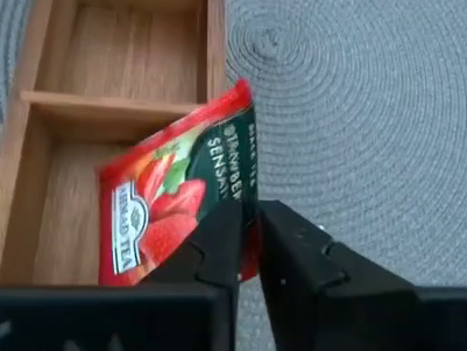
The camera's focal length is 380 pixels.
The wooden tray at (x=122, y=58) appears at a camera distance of 8 inches.
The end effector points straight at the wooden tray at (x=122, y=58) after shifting 2 inches to the left and 1 inch up.
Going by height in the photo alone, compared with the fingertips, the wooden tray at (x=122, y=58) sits higher.
